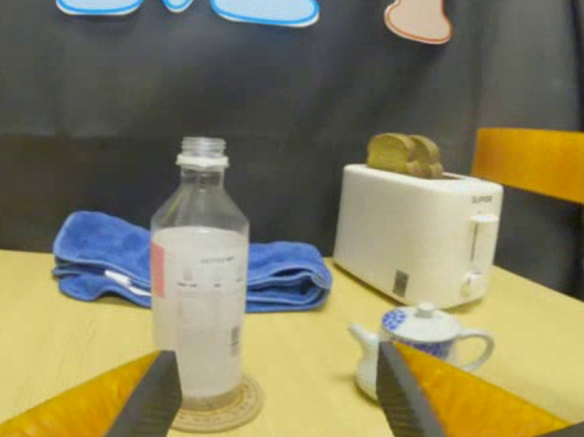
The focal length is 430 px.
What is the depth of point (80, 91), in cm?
52.9
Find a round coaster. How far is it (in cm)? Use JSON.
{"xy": [223, 417], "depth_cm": 25.5}
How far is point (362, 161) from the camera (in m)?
0.65
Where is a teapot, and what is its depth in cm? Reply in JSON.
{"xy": [419, 327], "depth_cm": 28.7}
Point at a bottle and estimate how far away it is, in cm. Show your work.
Position in the image: (199, 227)
Edge pixels: (151, 272), (246, 272)
Size in the image = 246 − 151 = 95 px
Physical size ≈ 5.8 cm
Depth = focal length × physical size / size in the image = 430 × 5.8 / 95 = 26.3 cm
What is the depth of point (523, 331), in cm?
40.6
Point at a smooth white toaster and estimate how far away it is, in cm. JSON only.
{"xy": [419, 224], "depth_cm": 47.4}
